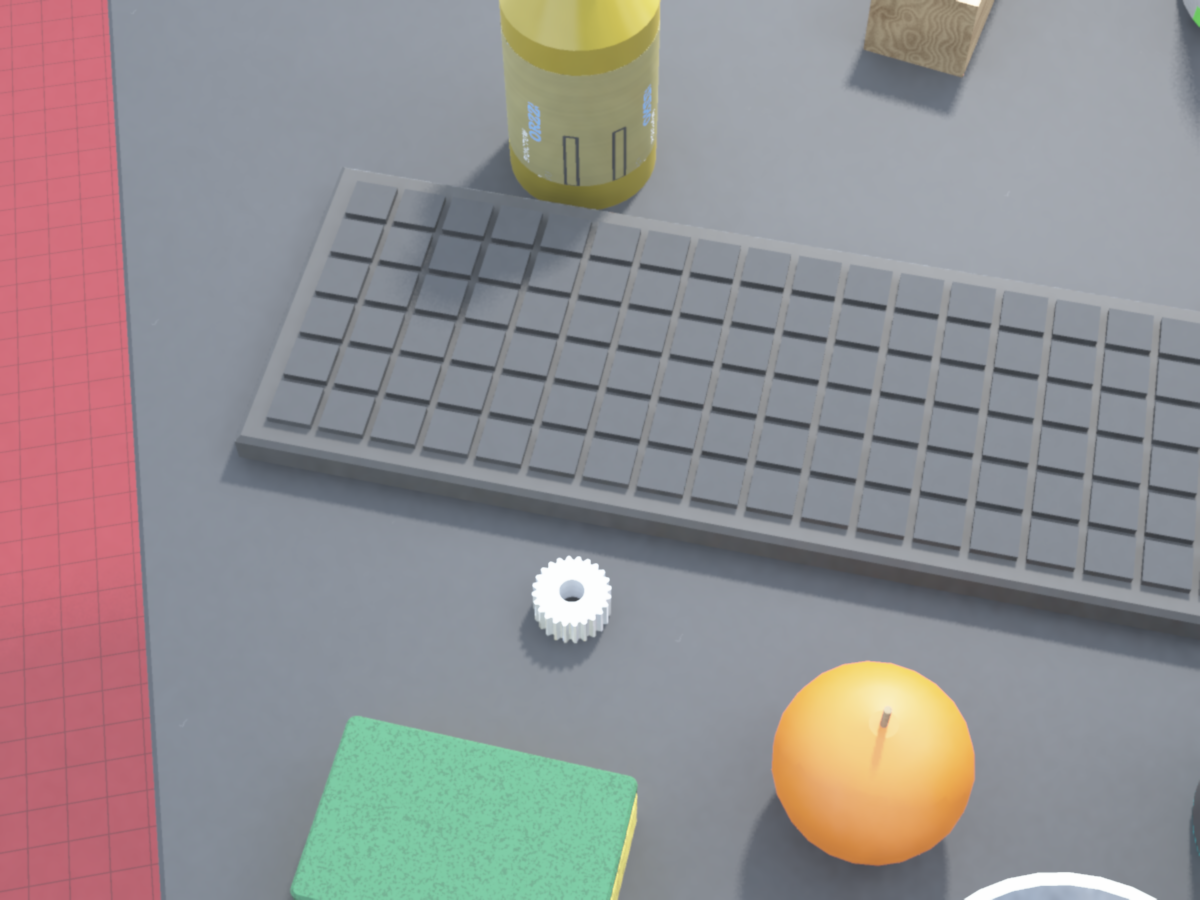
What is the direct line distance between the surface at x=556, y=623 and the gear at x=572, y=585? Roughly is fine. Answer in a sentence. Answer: It's about 2 cm.
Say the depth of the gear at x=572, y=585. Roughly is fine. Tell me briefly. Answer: 62 cm or so.
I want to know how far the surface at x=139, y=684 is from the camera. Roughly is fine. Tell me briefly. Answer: Roughly 165 cm from the viewpoint.
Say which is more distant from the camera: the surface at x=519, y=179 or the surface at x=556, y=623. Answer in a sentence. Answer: That's the surface at x=519, y=179.
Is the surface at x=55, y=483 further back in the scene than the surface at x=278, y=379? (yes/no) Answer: yes
